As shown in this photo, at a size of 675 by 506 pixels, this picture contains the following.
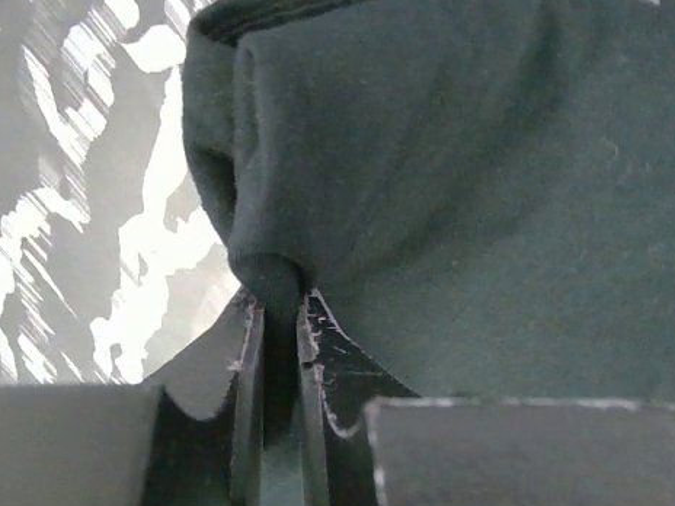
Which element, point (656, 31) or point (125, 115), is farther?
point (125, 115)

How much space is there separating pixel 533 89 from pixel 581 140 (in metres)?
0.023

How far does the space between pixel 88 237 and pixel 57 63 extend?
0.245 feet

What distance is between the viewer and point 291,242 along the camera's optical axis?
0.440 ft

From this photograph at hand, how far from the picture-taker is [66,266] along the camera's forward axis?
0.822ft

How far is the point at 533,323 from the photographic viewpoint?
18.5 cm

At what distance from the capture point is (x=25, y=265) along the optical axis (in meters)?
0.256

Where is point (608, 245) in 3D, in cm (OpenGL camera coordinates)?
(8.2, 0.3, -17.8)

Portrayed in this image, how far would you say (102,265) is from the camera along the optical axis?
245 mm

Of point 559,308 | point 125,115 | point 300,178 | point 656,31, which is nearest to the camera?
point 300,178

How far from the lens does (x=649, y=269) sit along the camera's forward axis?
18.2 cm

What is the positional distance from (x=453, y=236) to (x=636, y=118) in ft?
0.198

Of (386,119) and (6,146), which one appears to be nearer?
(386,119)

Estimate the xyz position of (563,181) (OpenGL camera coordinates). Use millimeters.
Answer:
(65, 21, -169)

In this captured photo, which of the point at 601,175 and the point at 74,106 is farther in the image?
the point at 74,106

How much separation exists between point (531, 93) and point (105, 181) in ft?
0.554

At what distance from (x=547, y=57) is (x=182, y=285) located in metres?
0.163

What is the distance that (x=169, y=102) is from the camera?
213 millimetres

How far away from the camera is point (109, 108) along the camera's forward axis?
22.0cm

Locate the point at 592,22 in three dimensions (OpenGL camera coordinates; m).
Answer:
(0.067, 0.060, -0.150)

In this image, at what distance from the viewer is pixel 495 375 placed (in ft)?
0.629

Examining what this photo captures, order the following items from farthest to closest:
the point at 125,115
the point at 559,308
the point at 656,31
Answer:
the point at 125,115
the point at 559,308
the point at 656,31

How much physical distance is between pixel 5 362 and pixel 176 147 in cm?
15.8
